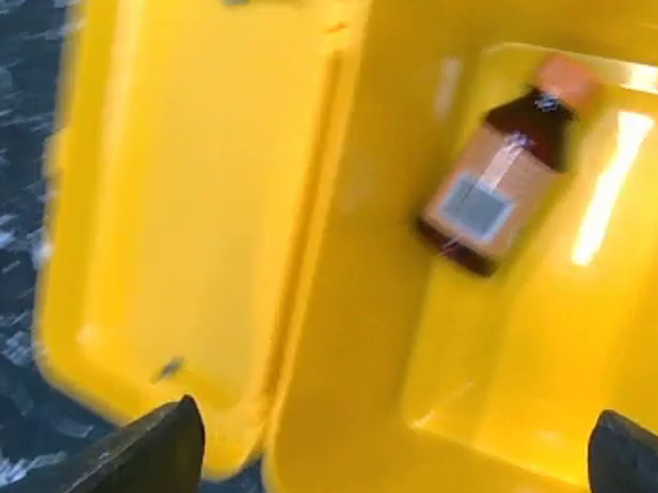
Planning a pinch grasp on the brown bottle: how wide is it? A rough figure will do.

39 millimetres.

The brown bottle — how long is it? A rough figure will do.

96 millimetres.

